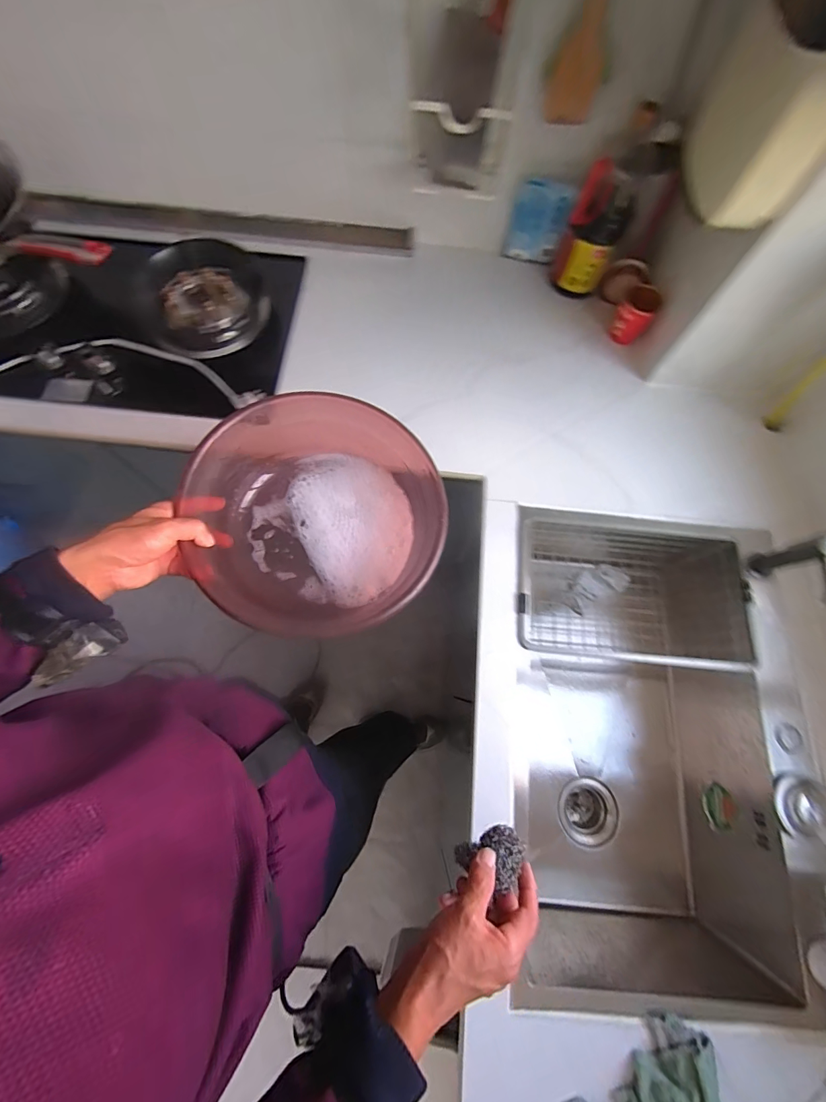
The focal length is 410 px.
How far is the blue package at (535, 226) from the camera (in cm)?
82.7
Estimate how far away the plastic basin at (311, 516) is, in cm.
54.2
